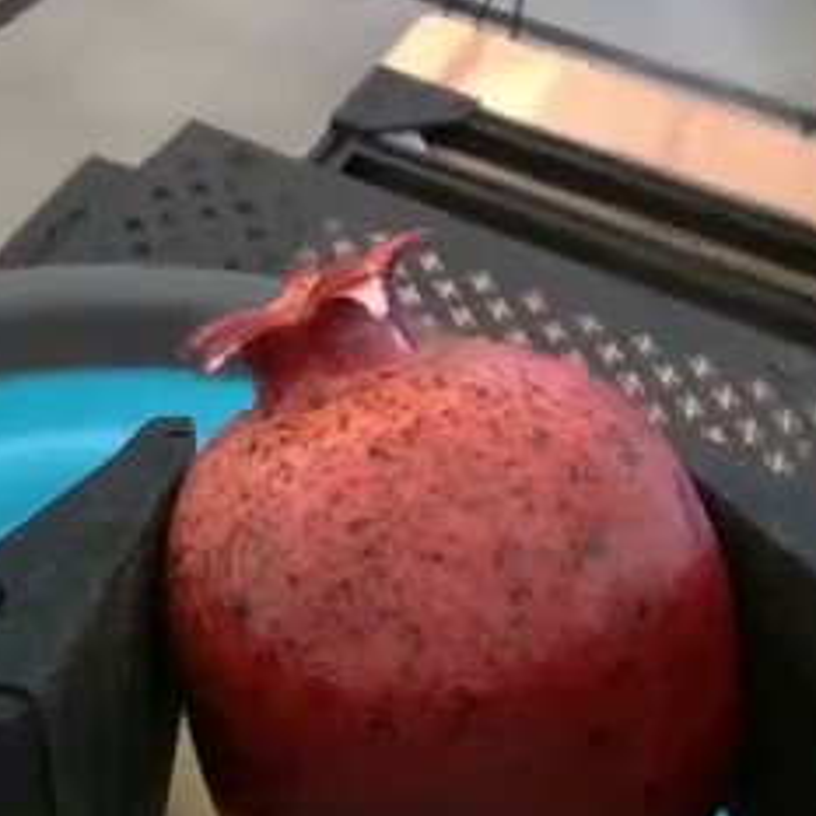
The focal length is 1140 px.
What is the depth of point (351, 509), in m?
0.077
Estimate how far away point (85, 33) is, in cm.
224.5
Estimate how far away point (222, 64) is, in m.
2.205
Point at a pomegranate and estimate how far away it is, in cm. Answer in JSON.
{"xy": [453, 628], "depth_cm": 7.3}
